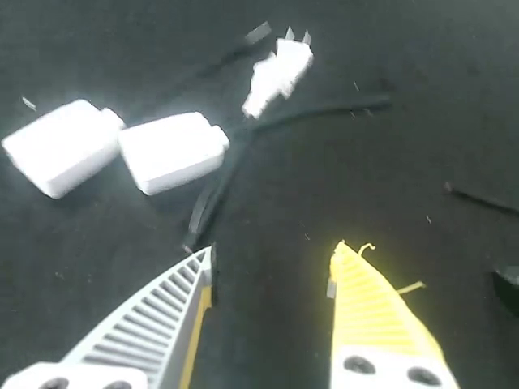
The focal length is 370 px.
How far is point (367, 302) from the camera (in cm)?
9.6
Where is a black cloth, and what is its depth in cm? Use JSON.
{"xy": [327, 180], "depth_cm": 22.9}
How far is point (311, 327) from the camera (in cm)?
18.6
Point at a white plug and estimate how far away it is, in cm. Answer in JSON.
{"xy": [276, 76], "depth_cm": 25.3}
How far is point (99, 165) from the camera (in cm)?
20.1
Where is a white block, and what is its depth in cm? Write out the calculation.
Location: (63, 147)
Edge pixels: (48, 114), (90, 175)
Size in pixels = √((90 − 48)² + (175 − 114)²) = 74 px
Physical size ≈ 4.0 cm
Distance = focal length × physical size / size in pixels = 370 × 4.0 / 74 = 20.0 cm
